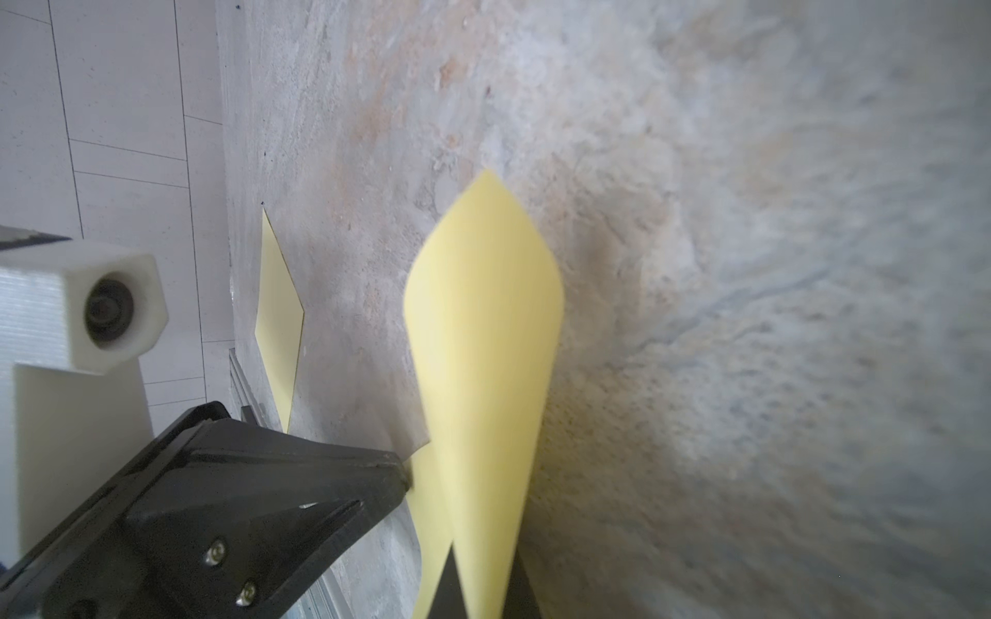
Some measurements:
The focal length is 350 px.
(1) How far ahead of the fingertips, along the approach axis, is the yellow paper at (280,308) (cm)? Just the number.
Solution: 21.5
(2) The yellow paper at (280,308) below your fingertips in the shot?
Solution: no
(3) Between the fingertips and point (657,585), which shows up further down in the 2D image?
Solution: point (657,585)
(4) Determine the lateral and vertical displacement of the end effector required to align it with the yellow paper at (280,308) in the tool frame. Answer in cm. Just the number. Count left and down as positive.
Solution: (+17.6, +3.3)
